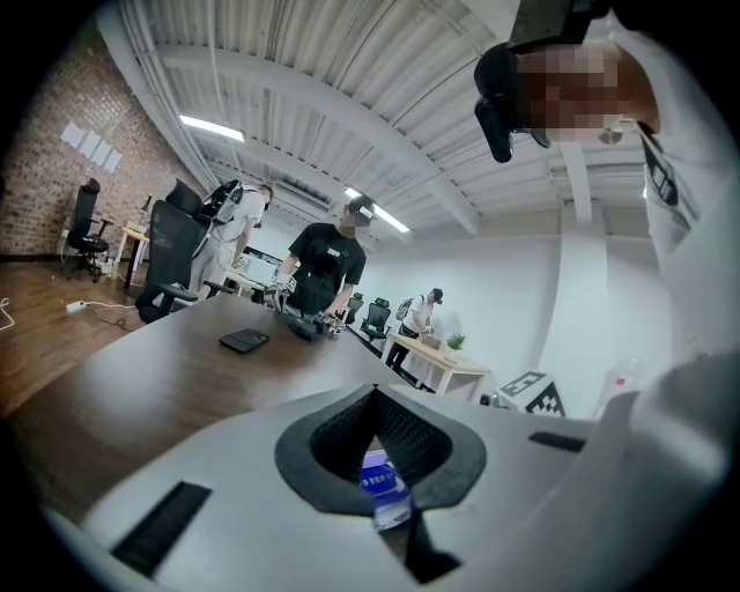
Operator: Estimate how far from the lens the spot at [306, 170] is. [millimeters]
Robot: Around 2629 mm.
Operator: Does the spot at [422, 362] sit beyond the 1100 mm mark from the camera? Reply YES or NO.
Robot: YES
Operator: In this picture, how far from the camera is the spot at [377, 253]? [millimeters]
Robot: 4809 mm or so.
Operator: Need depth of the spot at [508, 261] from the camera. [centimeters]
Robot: Maybe 199.5 cm.
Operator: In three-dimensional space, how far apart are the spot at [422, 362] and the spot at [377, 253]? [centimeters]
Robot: About 316.3 cm apart.
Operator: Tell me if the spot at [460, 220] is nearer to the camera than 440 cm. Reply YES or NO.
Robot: YES
